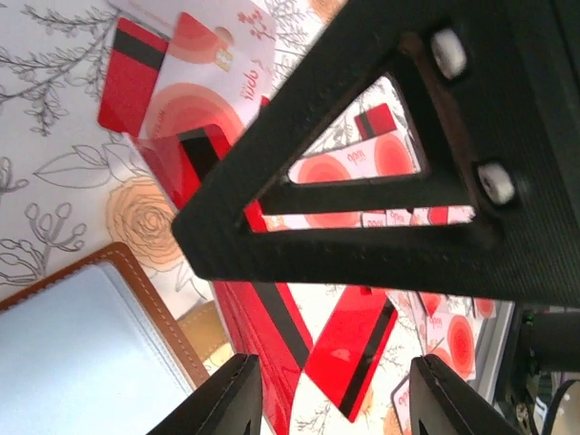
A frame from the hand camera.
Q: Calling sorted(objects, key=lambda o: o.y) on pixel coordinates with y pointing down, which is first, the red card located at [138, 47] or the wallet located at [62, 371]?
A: the red card
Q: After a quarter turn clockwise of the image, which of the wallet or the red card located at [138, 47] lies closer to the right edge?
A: the red card
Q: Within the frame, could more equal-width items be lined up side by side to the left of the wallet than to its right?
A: no
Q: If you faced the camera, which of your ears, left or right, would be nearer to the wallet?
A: right
